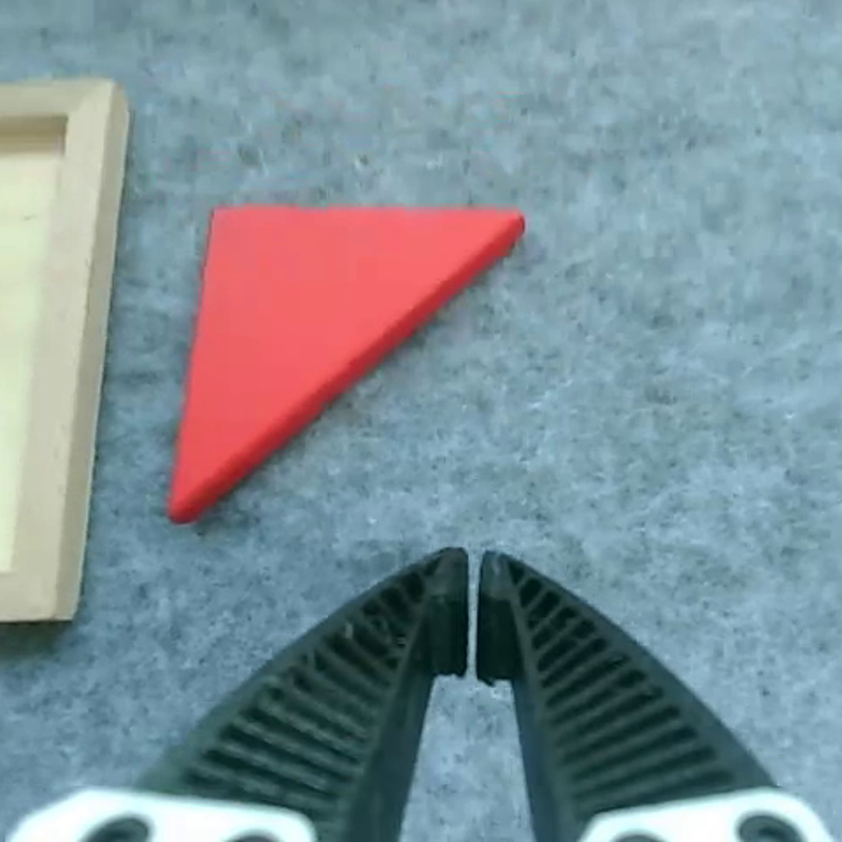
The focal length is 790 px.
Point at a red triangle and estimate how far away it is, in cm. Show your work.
Location: (311, 335)
Endpoints: (214, 210), (358, 379)
Size in the image = √((358 - 214)² + (379 - 210)²) = 222 px
Physical size ≈ 5.1 cm
Depth = focal length · physical size / size in the image = 790 · 5.1 / 222 = 18.1 cm
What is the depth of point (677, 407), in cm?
16.9
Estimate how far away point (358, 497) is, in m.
0.167
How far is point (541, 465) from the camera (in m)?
0.167
